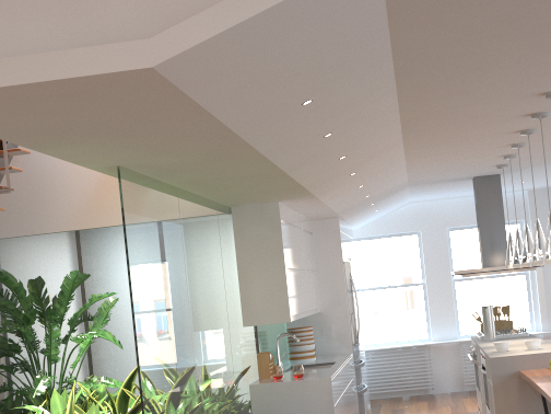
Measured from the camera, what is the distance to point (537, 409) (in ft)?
25.2

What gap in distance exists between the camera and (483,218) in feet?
32.9

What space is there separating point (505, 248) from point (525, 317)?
2.92 metres

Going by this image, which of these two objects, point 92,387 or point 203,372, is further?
point 92,387

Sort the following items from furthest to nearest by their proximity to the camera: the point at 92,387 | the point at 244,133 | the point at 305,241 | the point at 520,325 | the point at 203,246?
the point at 520,325 → the point at 305,241 → the point at 92,387 → the point at 203,246 → the point at 244,133

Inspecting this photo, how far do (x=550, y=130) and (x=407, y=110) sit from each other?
1.94 metres

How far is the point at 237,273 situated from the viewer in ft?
25.9

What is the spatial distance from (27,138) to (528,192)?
9447mm

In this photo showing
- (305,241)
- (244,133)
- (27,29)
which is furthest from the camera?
(305,241)

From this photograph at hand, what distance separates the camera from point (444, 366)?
41.2 ft

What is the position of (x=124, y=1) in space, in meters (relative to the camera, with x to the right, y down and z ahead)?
(-0.49, -0.66, 3.25)

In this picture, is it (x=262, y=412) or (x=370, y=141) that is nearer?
(x=370, y=141)

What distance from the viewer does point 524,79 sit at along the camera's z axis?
17.0 feet

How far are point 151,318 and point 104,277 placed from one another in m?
3.56

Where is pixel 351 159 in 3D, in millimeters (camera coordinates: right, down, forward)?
(528, -327, 6745)

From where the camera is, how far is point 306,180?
674 cm

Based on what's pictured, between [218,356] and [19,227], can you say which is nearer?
[218,356]

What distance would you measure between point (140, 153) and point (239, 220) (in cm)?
321

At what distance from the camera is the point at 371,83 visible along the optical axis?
4714mm

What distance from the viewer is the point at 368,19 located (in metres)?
3.64

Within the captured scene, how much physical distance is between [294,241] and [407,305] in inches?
180

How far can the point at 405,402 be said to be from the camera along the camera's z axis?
12.0 m

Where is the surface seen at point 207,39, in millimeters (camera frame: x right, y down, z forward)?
(-210, -514, 3065)
